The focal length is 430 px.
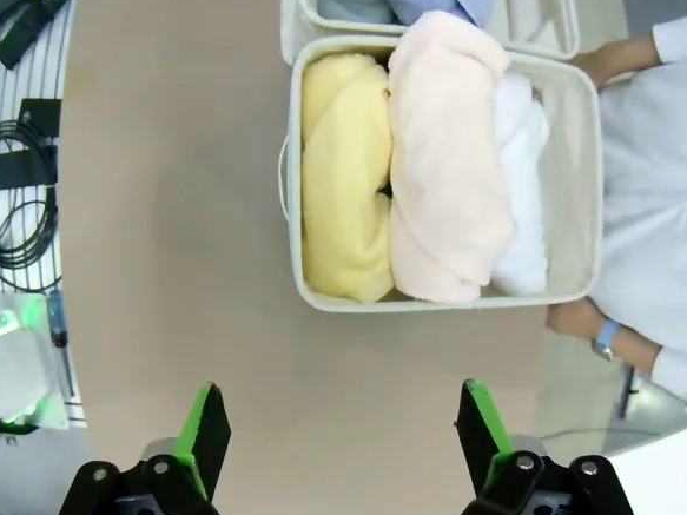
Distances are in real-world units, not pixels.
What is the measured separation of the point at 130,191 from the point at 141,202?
0.062ft

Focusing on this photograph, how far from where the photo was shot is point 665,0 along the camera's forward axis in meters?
1.384

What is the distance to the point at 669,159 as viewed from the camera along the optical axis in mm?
361

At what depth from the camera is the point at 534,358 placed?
20.22 inches

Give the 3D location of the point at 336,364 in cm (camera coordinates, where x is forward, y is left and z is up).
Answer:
(48.3, 0.8, -12.3)

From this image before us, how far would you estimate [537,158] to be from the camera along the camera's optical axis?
0.415 metres

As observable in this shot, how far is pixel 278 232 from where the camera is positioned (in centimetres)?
45.6

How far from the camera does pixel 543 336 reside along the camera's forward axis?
0.511 metres

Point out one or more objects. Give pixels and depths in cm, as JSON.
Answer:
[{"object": "white roll", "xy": [517, 186], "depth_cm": 39.5}]

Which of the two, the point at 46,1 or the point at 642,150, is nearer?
the point at 642,150

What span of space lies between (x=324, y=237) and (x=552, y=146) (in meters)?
0.267

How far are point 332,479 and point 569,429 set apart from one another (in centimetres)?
152.2

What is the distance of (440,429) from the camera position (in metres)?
0.511

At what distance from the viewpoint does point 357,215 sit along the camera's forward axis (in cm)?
36.2

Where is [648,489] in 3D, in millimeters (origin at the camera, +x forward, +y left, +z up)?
(607, -613, -461)

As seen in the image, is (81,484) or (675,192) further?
(675,192)

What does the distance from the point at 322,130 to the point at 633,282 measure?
384 mm

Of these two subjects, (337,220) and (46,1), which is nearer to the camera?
(337,220)
